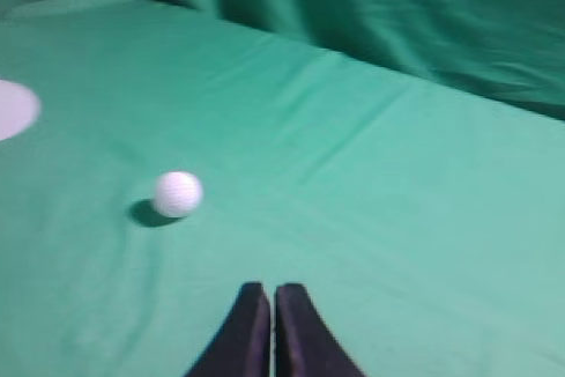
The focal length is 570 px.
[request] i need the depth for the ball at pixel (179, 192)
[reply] 489 mm
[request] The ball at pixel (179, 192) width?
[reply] 41 mm
